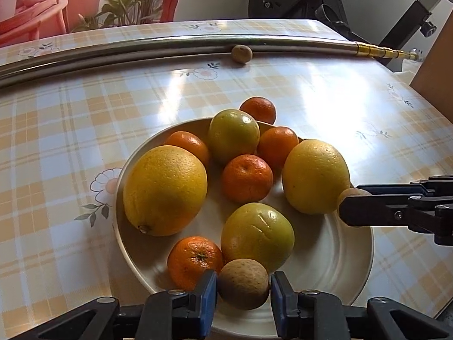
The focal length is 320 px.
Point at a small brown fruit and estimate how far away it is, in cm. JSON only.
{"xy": [244, 283], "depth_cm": 13.8}
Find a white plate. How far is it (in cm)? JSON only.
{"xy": [334, 255], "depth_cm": 24.3}
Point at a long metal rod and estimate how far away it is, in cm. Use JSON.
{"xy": [119, 50], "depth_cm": 33.4}
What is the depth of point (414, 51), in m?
0.653
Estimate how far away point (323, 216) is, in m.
0.264
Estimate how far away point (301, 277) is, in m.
0.225
